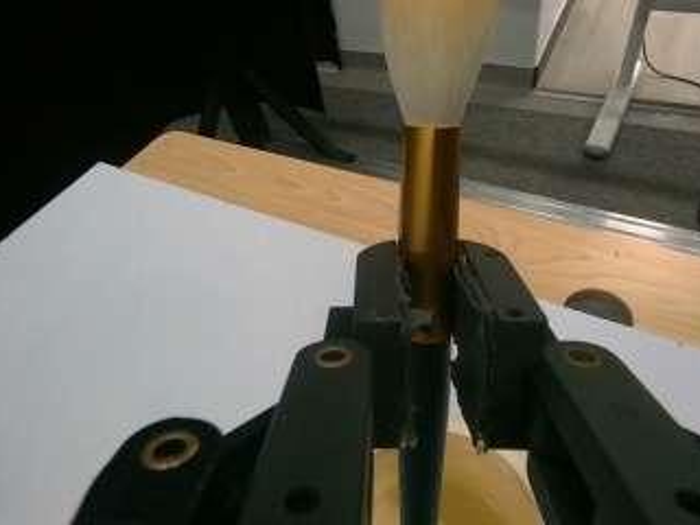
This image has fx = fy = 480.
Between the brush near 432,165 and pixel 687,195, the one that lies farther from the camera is pixel 687,195.
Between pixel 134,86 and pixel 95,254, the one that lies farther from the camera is pixel 134,86.
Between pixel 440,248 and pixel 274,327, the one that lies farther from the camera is pixel 274,327.
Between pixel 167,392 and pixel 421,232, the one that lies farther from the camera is pixel 167,392.
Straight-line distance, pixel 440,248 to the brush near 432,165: 16 mm.
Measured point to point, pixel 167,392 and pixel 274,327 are 89 mm apart.
